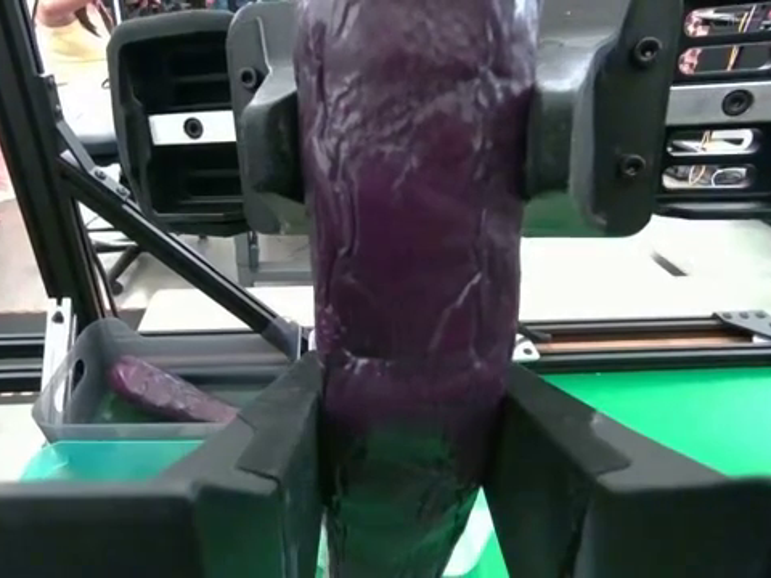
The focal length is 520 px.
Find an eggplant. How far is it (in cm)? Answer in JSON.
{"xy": [412, 289], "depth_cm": 7.8}
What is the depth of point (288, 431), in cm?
7.1
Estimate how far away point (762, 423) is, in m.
0.49
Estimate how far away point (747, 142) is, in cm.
12.9
